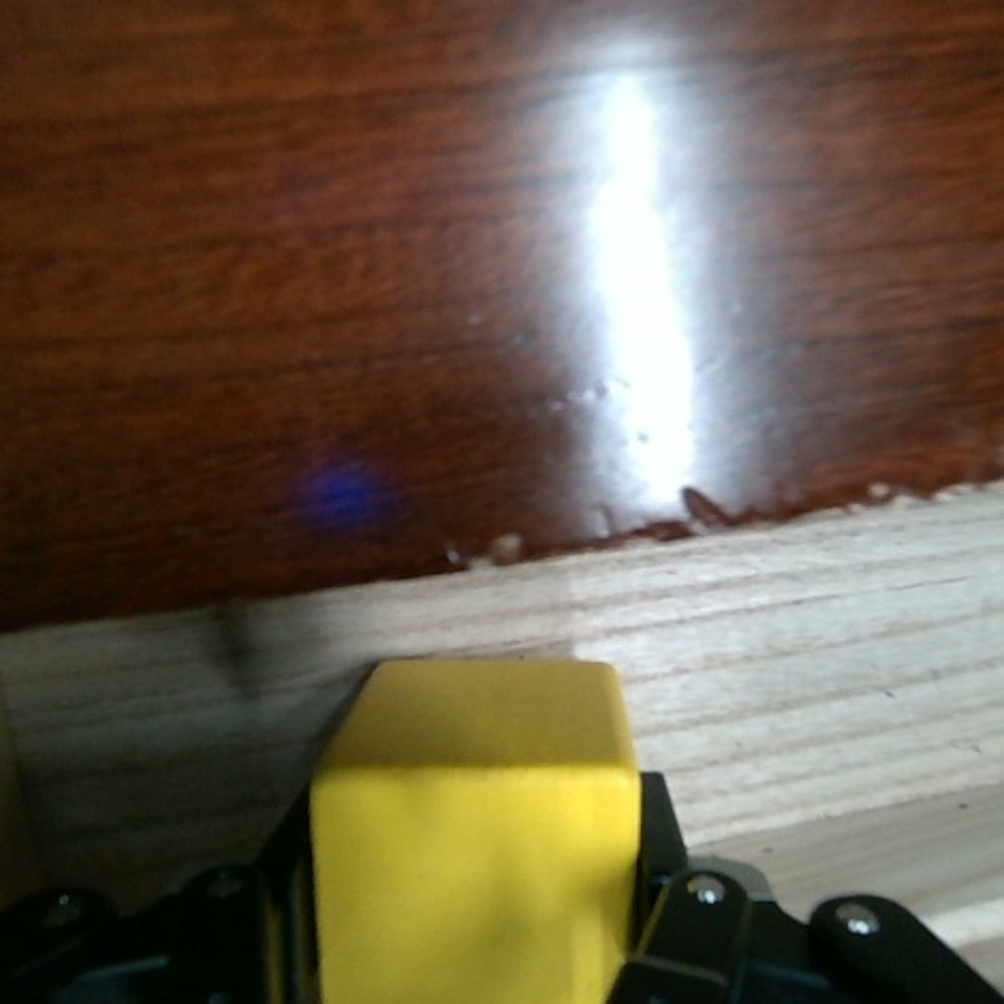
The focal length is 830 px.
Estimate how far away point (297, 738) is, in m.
0.184
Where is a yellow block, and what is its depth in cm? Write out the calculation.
Location: (479, 802)
Edges: (315, 843), (637, 843)
Apparent size = 637 - 315 = 322 px
Physical size: about 4.9 cm
Distance from the camera = focal length * physical size / apparent size = 830 * 4.9 / 322 = 12.6 cm
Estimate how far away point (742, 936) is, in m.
0.105
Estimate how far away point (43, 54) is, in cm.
8.2
